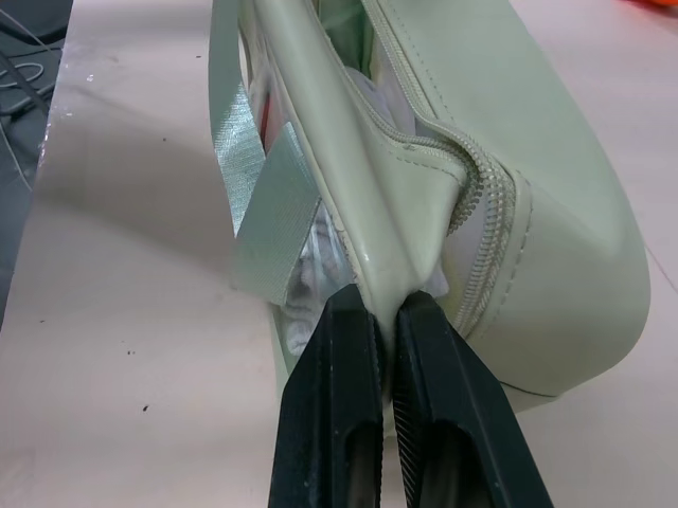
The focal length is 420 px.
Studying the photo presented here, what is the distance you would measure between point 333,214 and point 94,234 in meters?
0.205

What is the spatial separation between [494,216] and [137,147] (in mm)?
258

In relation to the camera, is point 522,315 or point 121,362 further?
point 121,362

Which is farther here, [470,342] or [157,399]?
[157,399]

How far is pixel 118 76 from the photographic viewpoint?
1.041 feet

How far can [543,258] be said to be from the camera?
10.3cm

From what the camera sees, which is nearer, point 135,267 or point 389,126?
point 389,126

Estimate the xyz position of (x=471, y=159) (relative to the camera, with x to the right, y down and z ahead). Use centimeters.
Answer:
(3.1, -2.1, 9.3)

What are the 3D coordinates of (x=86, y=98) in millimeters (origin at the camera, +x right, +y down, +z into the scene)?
(-178, -111, 300)

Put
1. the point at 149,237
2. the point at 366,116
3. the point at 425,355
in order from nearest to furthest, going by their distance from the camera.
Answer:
the point at 425,355, the point at 366,116, the point at 149,237

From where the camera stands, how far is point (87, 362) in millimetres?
198

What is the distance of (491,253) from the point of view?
96 mm

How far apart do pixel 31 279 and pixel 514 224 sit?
0.770 feet

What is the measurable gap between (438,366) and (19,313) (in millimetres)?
223

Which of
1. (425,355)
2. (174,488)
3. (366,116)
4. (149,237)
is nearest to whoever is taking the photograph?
(425,355)

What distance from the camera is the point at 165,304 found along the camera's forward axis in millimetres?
218

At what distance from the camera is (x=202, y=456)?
18.2 cm

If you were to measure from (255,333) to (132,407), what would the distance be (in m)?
0.064

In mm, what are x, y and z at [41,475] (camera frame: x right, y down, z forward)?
(-120, 92, 172)

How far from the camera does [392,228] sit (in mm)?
85

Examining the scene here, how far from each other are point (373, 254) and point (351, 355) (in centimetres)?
2.1

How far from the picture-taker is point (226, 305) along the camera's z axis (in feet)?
0.726

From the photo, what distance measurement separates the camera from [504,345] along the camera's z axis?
4.19 inches
